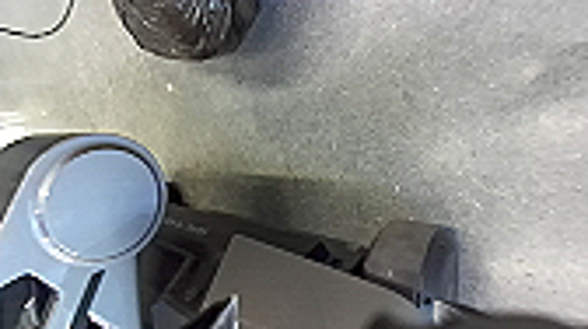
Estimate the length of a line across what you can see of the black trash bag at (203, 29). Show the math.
Real size: about 16.5 cm
Opposite edges: (127, 29), (246, 29)
Size in pixels = 246 - 127 = 119 px
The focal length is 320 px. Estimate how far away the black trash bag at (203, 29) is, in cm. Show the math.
Distance = focal length * real size / size in pixels = 320 * 16.5 / 119 = 44.4 cm
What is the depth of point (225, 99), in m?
0.557
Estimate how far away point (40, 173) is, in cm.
24.6
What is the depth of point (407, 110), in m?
0.369
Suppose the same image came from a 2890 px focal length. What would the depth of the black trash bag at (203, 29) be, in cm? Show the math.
Distance = focal length * real size / size in pixels = 2890 * 16.5 / 119 = 400.7 cm
